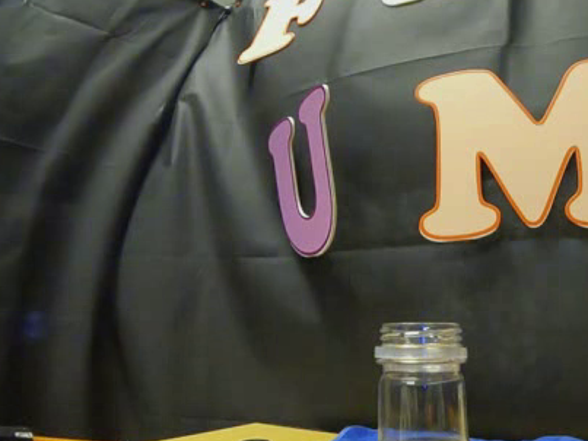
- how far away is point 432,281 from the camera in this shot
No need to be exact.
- 68 centimeters or so.
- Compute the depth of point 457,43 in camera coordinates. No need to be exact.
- About 78 centimeters.
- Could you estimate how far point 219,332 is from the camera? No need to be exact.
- It's roughly 103 centimeters from the lens.
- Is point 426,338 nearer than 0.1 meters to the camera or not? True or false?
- false
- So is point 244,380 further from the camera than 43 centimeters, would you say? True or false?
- true
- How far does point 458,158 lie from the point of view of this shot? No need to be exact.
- Estimated at 69 centimeters.
